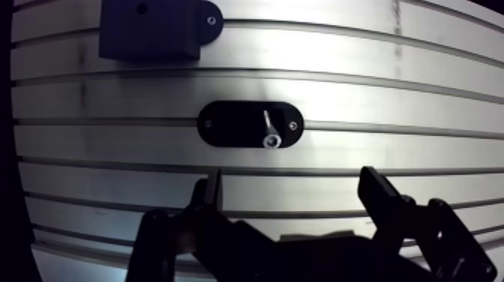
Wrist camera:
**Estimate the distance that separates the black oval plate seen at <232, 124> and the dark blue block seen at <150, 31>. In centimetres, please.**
About 11.6cm.

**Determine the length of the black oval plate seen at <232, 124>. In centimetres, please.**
About 10.4cm, I think.

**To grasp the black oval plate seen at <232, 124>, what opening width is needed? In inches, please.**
I'd say 1.8in.

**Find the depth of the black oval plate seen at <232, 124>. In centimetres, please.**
The camera is 27.3cm from the black oval plate seen at <232, 124>.

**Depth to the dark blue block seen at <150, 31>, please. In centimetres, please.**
The dark blue block seen at <150, 31> sits about 20.2cm away.

